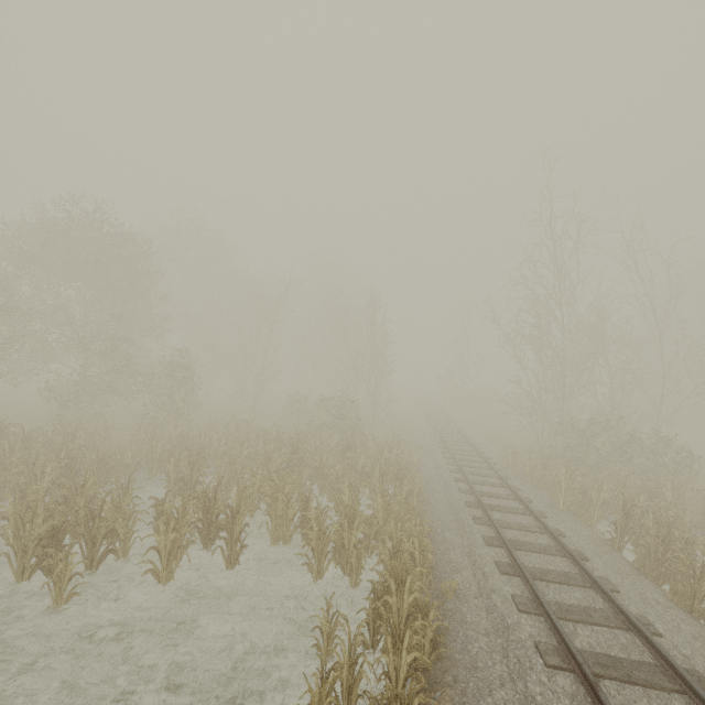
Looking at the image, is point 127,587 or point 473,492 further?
point 473,492

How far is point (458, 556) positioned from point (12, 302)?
75.1 ft

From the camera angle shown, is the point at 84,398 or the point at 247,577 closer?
the point at 247,577

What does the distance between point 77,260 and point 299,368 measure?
29.5m

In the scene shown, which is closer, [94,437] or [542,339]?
[94,437]

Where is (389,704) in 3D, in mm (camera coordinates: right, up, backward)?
(483, -4610, -4617)

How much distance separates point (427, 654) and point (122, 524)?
22.9ft

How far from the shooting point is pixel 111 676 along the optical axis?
5715 millimetres

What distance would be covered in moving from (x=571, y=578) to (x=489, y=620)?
8.71 feet

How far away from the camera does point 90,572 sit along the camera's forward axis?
25.6ft

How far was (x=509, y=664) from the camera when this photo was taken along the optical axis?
18.5 ft

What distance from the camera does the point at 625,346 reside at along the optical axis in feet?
67.7

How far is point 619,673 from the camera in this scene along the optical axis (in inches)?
215

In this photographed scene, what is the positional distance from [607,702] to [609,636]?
199cm

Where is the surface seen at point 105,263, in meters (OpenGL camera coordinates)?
(-13.14, 4.71, -18.73)

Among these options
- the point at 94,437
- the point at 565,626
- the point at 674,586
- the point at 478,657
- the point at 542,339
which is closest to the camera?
the point at 478,657

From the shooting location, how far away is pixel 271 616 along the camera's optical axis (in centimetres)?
729

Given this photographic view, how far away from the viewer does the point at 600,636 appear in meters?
6.30

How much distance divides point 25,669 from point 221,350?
28699mm

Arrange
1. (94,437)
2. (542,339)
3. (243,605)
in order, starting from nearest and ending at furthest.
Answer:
1. (243,605)
2. (94,437)
3. (542,339)

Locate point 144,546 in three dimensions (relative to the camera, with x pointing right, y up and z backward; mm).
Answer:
(-5398, -5055, -9164)
